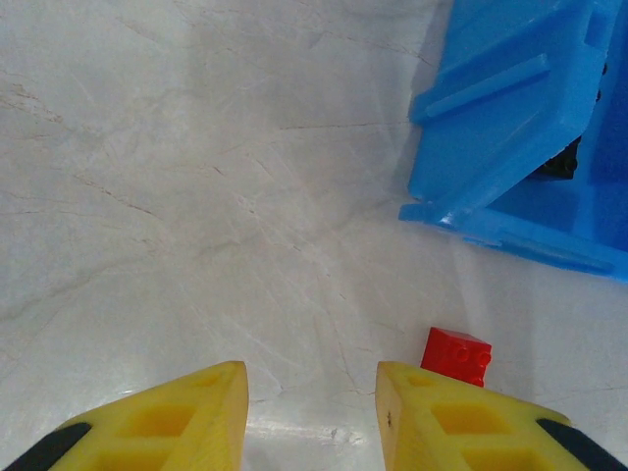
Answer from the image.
Prompt: Distance of the point at (254,270) from the lens?
[a] 8.2 in
[b] 14.8 in
Response: [a]

Prompt: Need depth of the point at (140,297) from the camera.
[a] 13.0 in
[b] 7.7 in
Response: [b]

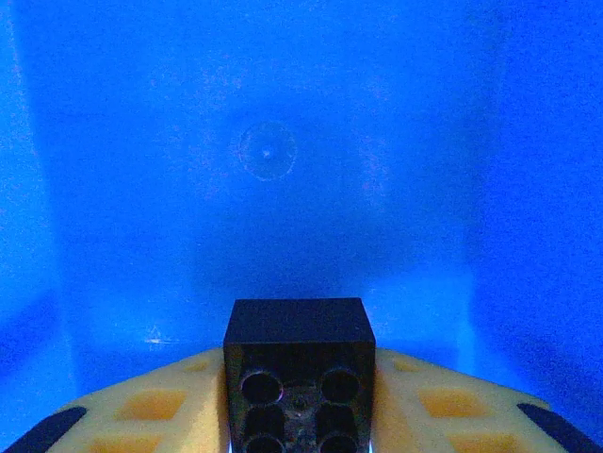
Prompt: Distance of the point at (317,336) from the lens?
[a] 1.8 in
[b] 3.2 in
Response: [b]

Prompt: Need depth of the point at (350,270) from the camera.
[a] 4.4 in
[b] 8.0 in
[c] 2.4 in
Response: [a]

